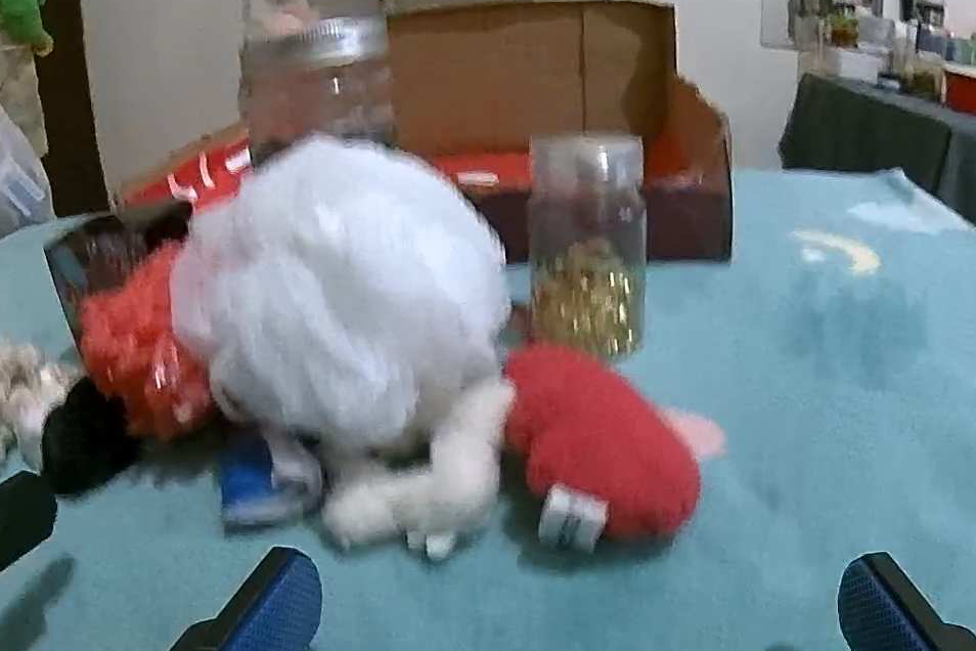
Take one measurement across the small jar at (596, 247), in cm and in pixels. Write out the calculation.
Actual size: about 4.1 cm
Opposite edges: (530, 247), (646, 247)
Size in pixels = 646 - 530 = 116 px
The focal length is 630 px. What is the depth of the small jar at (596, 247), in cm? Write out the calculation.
Depth = focal length * actual size / size in pixels = 630 * 4.1 / 116 = 22.3 cm
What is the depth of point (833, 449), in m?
0.182
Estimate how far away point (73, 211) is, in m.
1.247
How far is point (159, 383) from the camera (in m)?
0.150
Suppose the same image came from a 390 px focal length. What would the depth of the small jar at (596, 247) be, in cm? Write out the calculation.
Depth = focal length * actual size / size in pixels = 390 * 4.1 / 116 = 13.8 cm
